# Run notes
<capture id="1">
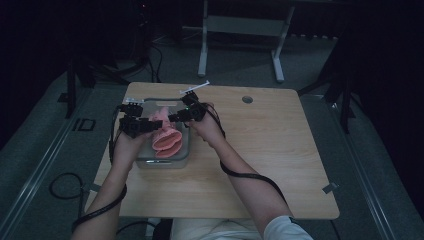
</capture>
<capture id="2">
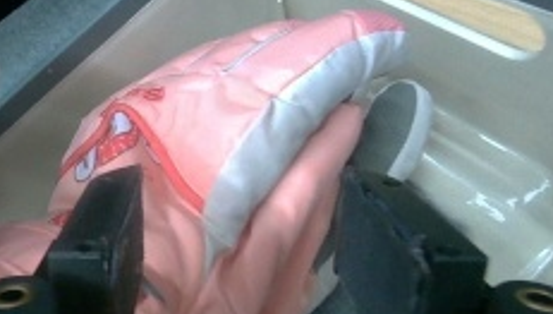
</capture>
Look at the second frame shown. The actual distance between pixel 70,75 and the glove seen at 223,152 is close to 0.113 m.
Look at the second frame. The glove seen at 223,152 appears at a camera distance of 0.140 m.
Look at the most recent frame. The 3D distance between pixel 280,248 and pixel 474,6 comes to 0.129 m.
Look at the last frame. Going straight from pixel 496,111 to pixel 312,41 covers 0.109 m.
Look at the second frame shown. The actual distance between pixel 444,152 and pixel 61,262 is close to 0.215 m.
